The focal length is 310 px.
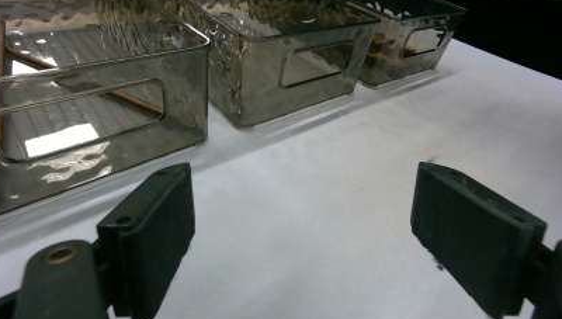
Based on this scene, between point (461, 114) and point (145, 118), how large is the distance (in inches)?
12.51

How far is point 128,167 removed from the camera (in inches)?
7.79

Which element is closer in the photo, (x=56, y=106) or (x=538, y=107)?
(x=56, y=106)

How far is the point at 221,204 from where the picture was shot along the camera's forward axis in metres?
0.191

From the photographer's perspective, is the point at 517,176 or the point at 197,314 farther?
the point at 517,176

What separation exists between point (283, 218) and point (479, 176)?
17.7cm

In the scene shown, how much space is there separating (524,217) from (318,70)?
0.308 m

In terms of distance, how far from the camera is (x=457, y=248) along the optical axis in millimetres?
83

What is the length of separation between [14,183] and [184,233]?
0.125 meters

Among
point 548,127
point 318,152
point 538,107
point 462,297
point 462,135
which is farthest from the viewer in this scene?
point 538,107

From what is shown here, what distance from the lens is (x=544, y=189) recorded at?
0.253 meters

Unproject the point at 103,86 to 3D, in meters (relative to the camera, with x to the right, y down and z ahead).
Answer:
(-0.092, -0.038, 0.156)

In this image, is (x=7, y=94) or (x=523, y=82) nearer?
(x=7, y=94)

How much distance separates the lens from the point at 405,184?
0.757 feet

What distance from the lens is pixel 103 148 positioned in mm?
177

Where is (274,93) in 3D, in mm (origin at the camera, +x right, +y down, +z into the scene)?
(-5, -53, 245)

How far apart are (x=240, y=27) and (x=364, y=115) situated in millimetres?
237

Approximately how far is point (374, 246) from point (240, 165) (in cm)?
10.5

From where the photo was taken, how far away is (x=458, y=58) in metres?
0.474

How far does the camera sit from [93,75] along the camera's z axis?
14.9 centimetres

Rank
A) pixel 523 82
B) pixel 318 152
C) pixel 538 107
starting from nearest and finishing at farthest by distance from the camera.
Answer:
pixel 318 152
pixel 538 107
pixel 523 82

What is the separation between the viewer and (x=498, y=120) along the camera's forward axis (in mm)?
335

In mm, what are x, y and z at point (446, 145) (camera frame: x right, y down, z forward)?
(152, -13, 280)
